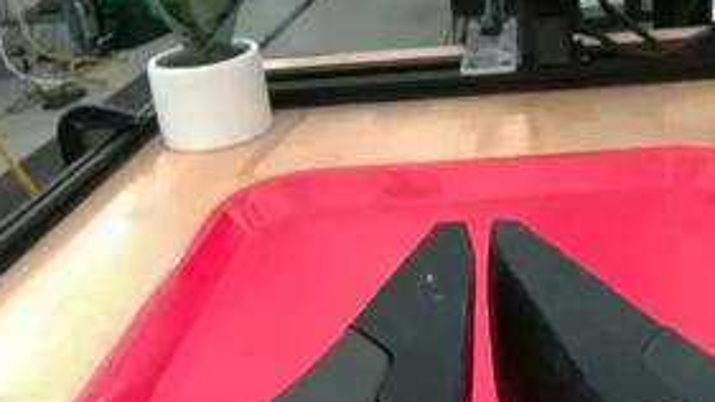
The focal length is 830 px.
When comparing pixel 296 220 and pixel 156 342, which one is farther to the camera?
pixel 296 220

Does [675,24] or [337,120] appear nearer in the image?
[337,120]

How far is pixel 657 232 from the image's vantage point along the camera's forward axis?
1.560ft

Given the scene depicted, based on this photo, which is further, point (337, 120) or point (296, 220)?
point (337, 120)

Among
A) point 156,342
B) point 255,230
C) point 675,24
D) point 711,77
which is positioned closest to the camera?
point 156,342

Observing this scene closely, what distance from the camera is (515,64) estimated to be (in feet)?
2.43

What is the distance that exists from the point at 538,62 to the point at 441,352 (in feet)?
2.28

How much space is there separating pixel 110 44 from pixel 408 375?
498.6cm

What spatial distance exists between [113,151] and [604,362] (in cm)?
67.1

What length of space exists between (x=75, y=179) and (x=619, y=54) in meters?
0.48

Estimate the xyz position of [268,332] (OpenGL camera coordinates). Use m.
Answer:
(-0.046, -0.068, -0.443)

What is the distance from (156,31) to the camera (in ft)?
15.83

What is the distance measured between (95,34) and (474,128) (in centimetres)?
445.9

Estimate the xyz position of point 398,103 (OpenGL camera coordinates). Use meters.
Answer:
(0.038, 0.092, -0.760)

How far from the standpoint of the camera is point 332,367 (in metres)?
0.07

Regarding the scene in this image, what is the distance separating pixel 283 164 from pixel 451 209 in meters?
0.17

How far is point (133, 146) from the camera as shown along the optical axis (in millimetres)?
725

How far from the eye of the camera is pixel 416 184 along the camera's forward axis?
0.56 m

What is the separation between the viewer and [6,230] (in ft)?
1.89

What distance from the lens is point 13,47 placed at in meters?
4.67

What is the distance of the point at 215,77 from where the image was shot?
26.87 inches

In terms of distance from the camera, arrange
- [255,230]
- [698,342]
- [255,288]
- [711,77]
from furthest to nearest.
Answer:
[711,77]
[255,230]
[255,288]
[698,342]

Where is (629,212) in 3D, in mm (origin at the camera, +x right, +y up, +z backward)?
(168, -7, -502)
